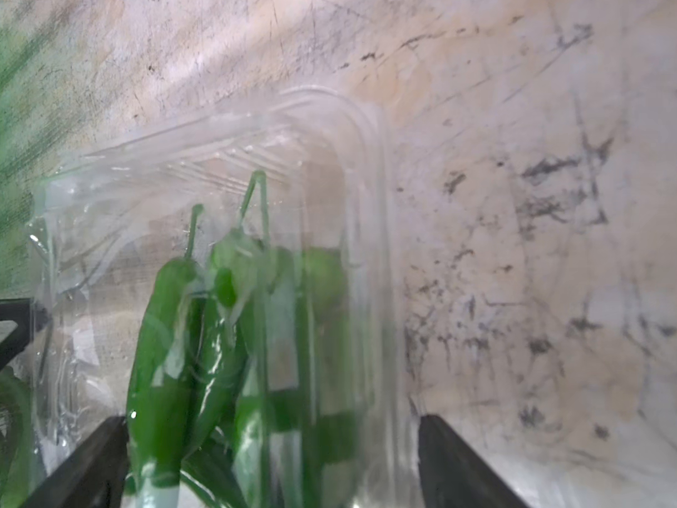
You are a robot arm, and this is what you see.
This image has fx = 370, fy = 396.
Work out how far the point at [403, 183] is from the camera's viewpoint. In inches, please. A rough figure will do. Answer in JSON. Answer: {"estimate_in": 5}
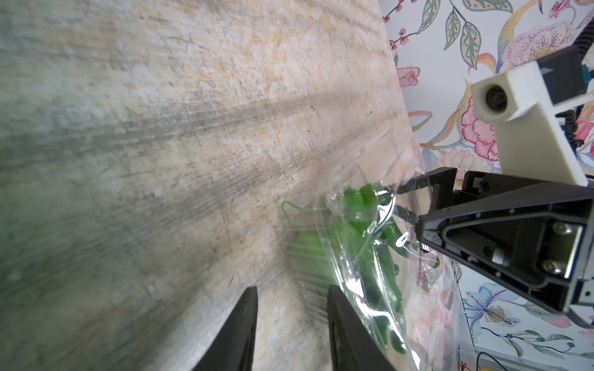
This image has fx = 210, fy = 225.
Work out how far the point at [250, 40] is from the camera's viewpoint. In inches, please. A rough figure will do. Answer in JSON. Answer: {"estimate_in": 6}
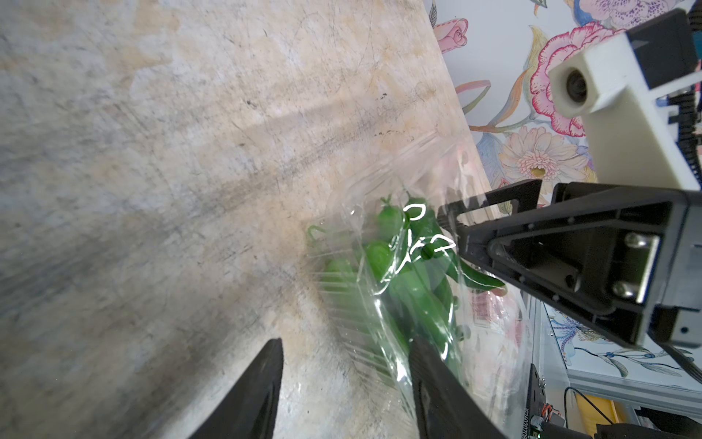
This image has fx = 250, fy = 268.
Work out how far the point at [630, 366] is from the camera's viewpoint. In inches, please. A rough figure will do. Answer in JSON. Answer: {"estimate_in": 21}
